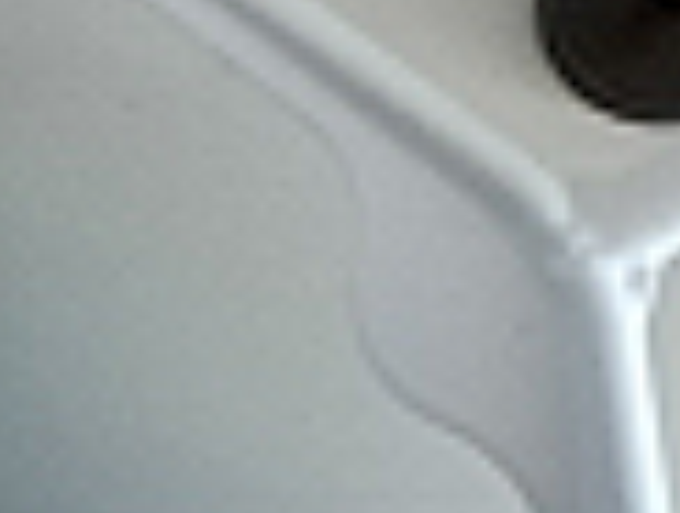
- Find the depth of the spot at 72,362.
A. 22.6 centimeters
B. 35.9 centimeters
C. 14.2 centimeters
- C
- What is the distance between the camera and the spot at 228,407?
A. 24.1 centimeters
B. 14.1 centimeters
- B
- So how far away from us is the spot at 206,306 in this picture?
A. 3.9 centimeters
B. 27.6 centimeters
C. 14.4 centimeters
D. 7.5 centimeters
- C
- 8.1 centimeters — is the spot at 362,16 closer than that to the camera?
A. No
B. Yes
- A
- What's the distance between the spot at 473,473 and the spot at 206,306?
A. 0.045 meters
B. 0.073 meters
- A
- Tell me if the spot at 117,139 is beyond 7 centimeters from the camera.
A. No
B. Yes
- B
